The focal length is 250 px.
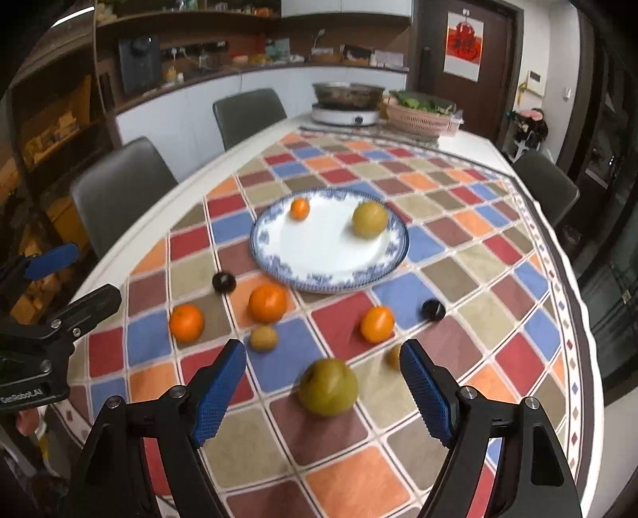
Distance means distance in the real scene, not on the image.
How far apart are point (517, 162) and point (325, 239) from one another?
2.827ft

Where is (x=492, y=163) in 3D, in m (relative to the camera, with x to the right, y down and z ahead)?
(0.574, -0.377, 0.623)

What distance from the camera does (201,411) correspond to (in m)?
0.063

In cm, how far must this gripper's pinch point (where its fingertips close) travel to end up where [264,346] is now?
11.0

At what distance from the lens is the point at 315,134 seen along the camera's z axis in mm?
666

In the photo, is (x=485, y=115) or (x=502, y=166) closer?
(x=502, y=166)

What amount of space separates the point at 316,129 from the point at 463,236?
23.56 inches

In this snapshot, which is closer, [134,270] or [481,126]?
[134,270]

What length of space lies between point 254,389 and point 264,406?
0.019m

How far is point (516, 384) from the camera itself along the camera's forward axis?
19.1 centimetres

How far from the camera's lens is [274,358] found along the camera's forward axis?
8.92 inches

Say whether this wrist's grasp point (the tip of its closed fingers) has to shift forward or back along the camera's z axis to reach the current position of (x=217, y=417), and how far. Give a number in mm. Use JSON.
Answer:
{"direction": "back", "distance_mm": 56}

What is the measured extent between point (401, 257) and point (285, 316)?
15.7 centimetres

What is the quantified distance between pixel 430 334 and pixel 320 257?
0.162 meters

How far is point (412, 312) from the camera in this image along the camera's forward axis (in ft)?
0.855

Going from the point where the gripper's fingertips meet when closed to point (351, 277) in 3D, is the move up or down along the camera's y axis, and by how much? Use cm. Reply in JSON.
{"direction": "up", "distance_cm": 3.3}

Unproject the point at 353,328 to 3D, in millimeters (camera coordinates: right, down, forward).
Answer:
(32, 56, 249)

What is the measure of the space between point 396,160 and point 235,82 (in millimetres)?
1145

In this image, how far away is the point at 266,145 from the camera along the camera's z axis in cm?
60.6

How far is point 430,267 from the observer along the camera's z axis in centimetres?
30.4

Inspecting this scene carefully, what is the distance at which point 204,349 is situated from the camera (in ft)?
0.752

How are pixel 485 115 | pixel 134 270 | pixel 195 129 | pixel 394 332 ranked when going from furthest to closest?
pixel 485 115
pixel 195 129
pixel 134 270
pixel 394 332

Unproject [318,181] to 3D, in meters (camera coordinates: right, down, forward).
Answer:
(-0.009, -0.180, 0.452)

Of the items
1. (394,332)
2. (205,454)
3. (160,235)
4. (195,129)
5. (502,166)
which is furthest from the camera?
(195,129)

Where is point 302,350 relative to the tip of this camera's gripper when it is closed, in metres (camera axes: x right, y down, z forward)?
(-0.021, 0.038, 0.104)

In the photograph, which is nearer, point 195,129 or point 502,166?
point 502,166

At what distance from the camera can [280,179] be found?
46.0 centimetres
